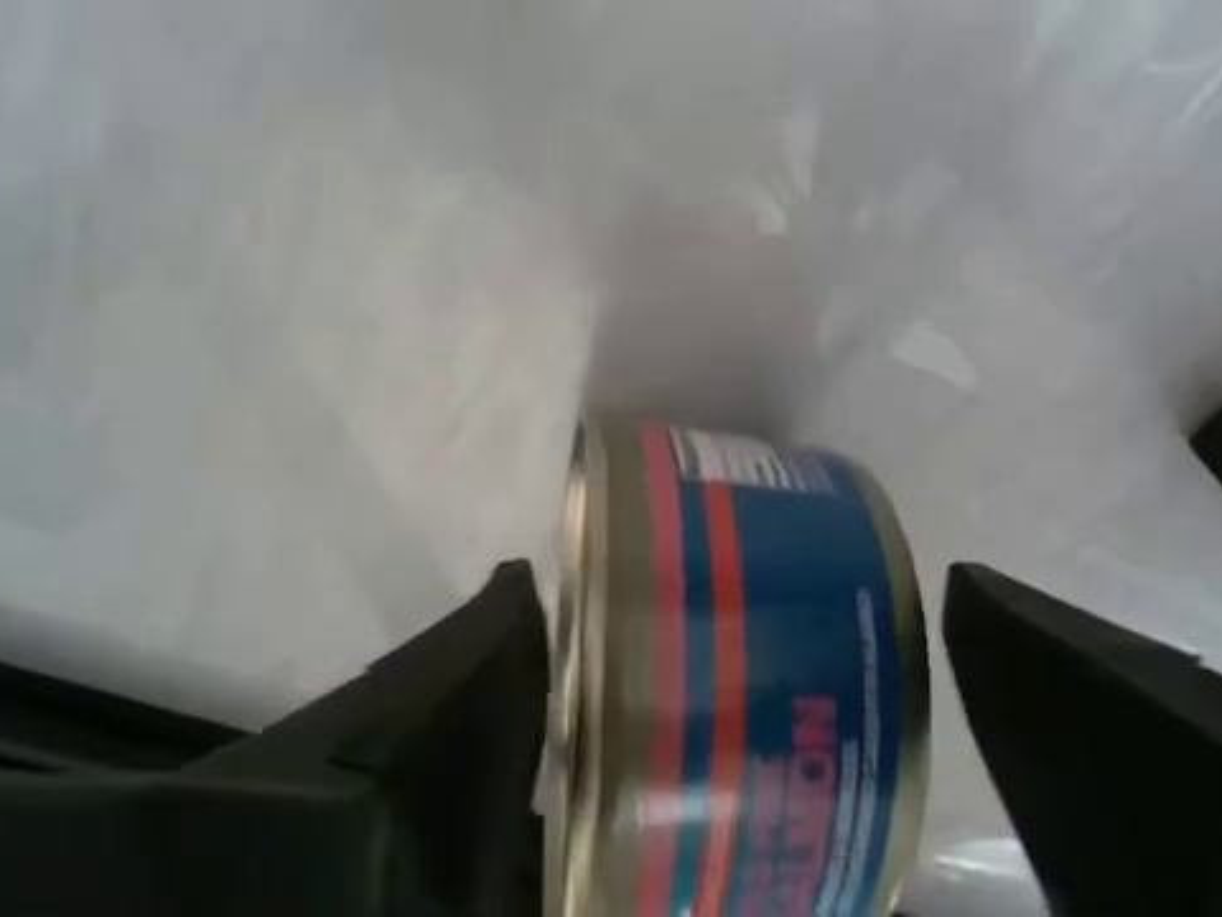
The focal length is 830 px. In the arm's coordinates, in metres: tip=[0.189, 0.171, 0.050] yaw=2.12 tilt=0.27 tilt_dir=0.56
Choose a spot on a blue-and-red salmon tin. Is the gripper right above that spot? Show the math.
Blue-and-red salmon tin: pixel (739, 704)
Going straight down, the gripper lands at: (758, 601)
Offset right in the picture ≈ -0.004 m
Offset up in the picture ≈ 0.005 m (measured in the arm's xy plane; from this camera angle, the point appears below the landing spot)
Picture right, in the arm's axes = (cos(yaw), sin(yaw)) = (cos(2.12), sin(2.12)) = (-0.522, 0.853)
Picture up, in the arm's axes = (-sin(yaw), cos(yaw)) = (-0.853, -0.522)
Move = offset right × picture right + offset up × picture up = -0.004 × (-0.522, 0.853) + 0.005 × (-0.853, -0.522) = (-0.002, -0.006) m
New position = tip + move = (0.189, 0.171) + (-0.002, -0.006) = (0.187, 0.165) m
Length of the move = √((-0.002)² + (-0.006)²) = 0.006 m
Lined up (within 0.02 m)? 0.006 < 0.02, so yes
